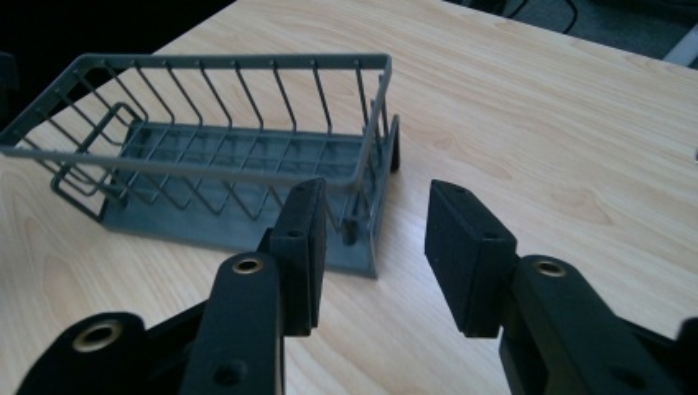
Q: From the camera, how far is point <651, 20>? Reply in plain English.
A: Approximately 123.1 cm.
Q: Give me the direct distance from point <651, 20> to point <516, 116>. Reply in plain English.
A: 141.6 cm or so.
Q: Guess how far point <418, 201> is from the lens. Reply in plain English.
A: Depth: 26.2 cm.
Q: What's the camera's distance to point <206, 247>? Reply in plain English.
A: I'd say 27.0 cm.
